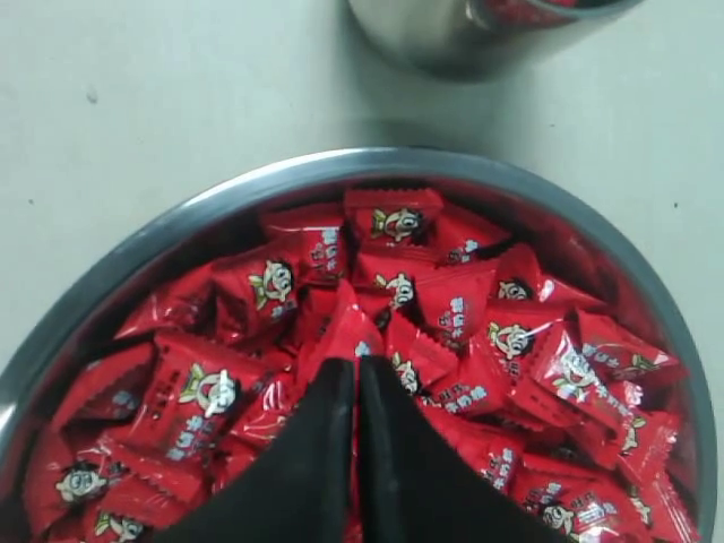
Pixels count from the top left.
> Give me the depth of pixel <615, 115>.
22 centimetres.
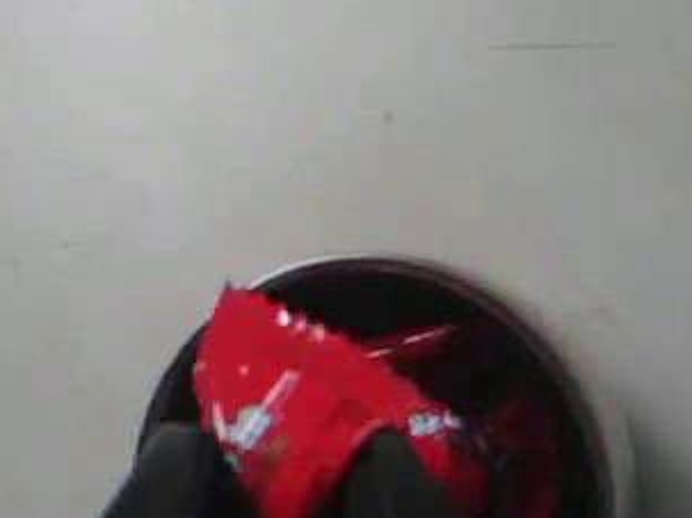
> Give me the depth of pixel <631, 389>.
22 centimetres.
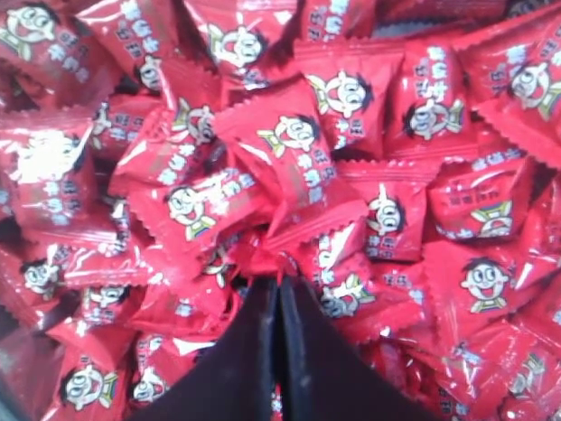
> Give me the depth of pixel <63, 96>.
12 centimetres.
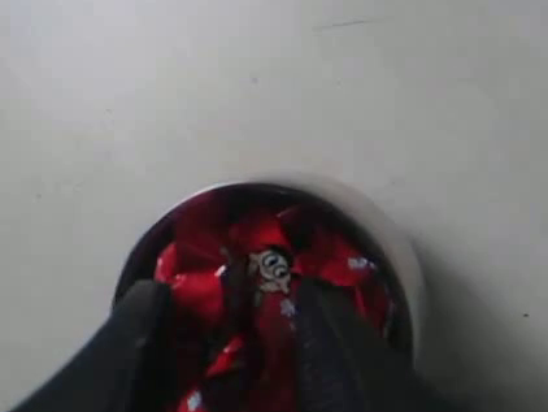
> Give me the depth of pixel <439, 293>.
21 centimetres.
